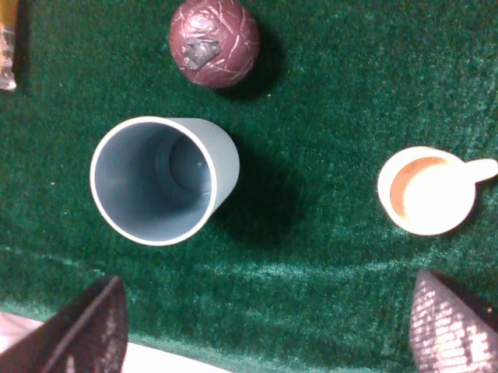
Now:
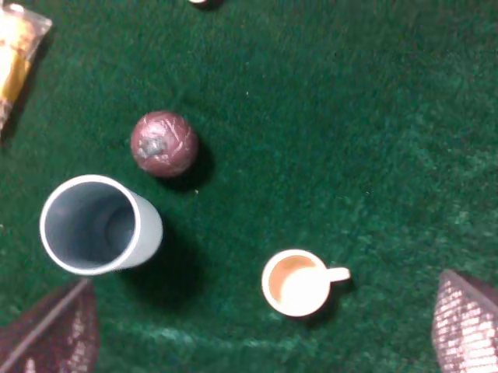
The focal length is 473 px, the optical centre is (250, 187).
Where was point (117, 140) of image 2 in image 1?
[152, 47]
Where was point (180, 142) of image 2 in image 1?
[236, 36]
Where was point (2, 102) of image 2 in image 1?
[1, 30]
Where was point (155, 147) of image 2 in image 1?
[204, 51]
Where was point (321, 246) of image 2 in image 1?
[450, 133]
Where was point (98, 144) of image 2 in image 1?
[131, 59]
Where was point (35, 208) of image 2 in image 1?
[83, 156]
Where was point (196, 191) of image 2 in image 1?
[268, 95]
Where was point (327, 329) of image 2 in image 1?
[469, 234]
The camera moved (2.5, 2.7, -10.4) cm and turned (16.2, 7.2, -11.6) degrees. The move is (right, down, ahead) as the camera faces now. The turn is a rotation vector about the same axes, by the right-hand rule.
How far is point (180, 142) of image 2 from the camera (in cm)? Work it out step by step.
Same point in image 1: (236, 36)
Lens distortion: small
With the camera's turn undone = (236, 36) rotated by (-16.2, -7.2, 11.6) degrees = (194, 168)
Parallax in y = 168 - 142 = 26 px
Pixels from centre = 168 - 187 = -19 px
Depth = (focal length × move down - pixels from centre × move ahead) / parallax = (473 × 2.7 - (-19) × (-10.4)) / 26 = (1277.1 - 197.6) / 26 = 1079.5 / 26 = 41.5 cm
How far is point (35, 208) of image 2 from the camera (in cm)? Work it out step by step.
Same point in image 1: (83, 156)
Lens distortion: small
With the camera's turn undone = (83, 156) rotated by (-16.2, -7.2, 11.6) degrees = (7, 251)
Parallax in y = 251 - 208 = 43 px
Pixels from centre = 251 - 187 = 64 px
Depth = (focal length × move down - pixels from centre × move ahead) / parallax = (473 × 2.7 - 64 × (-10.4)) / 43 = (1277.1 - (-665.6)) / 43 = 1942.7 / 43 = 45.2 cm
